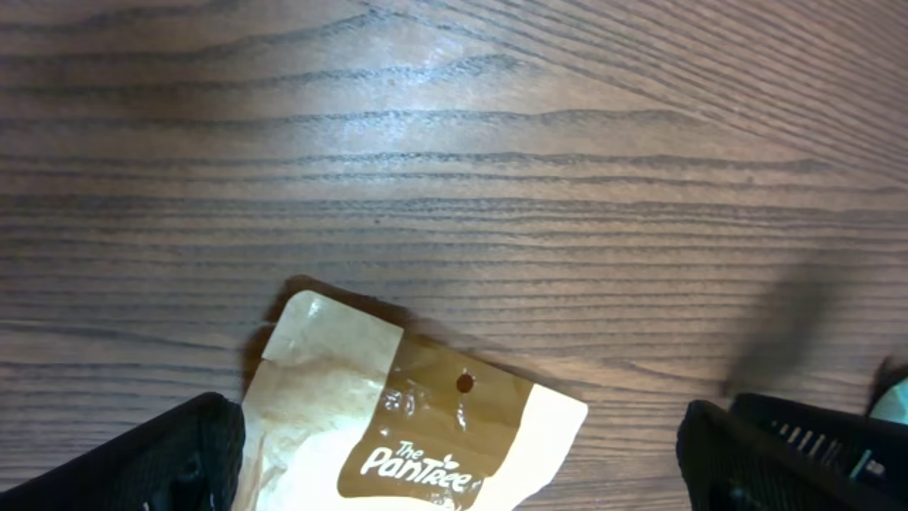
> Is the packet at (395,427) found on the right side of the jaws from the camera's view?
No.
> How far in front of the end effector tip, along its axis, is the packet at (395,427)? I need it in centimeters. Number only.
5.6
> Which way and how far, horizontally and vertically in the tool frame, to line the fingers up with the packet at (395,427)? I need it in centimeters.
2.2 to the left and 6.2 down
